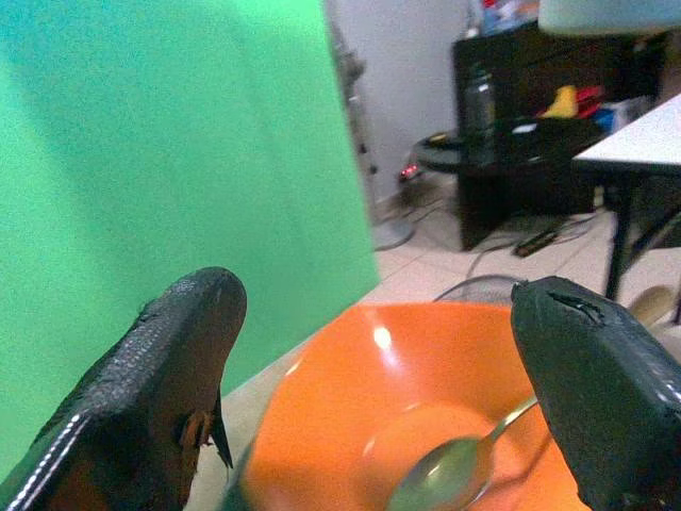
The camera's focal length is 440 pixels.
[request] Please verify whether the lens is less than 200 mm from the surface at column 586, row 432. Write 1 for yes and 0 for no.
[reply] 1
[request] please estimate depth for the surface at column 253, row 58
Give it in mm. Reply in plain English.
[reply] Relative to the camera, the surface at column 253, row 58 sits at a depth of 307 mm.
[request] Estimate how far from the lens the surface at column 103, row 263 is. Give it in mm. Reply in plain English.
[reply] The surface at column 103, row 263 lies at roughly 271 mm from the camera.
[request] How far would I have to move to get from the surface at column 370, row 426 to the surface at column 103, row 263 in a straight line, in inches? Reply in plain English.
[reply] Measured in 3D, the distance from the surface at column 370, row 426 to the surface at column 103, row 263 is 8.0 in.
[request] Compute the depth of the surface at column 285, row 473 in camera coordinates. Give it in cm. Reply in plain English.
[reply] The z-distance from the camera to the surface at column 285, row 473 is 24.4 cm.
